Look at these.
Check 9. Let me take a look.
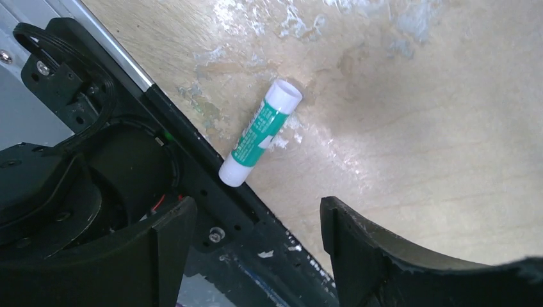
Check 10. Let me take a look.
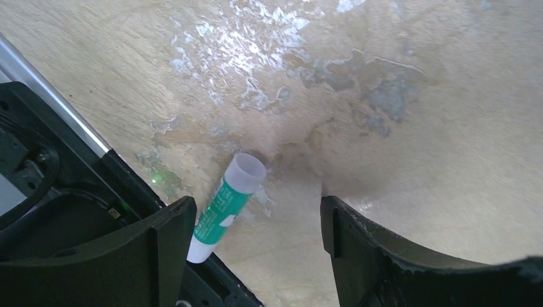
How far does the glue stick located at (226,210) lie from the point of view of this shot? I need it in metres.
0.150

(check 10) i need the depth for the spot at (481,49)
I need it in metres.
0.110

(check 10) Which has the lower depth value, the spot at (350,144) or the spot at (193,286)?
spot at (350,144)

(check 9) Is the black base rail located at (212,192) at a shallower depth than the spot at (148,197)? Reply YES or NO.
NO.

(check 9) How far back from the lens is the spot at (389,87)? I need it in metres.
0.160

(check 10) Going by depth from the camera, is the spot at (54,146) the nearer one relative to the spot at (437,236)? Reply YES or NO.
NO.

